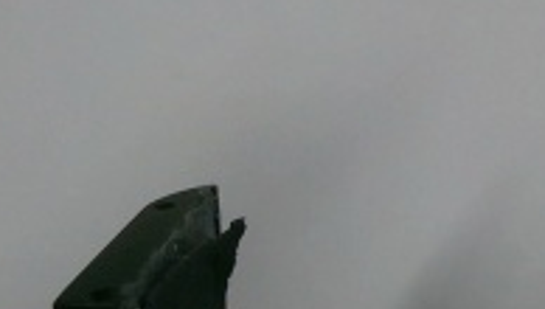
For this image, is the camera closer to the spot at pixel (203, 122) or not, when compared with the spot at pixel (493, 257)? No.
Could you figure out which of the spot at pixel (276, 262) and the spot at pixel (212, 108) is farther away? The spot at pixel (212, 108).
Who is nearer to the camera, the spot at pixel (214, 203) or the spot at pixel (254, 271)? The spot at pixel (214, 203).
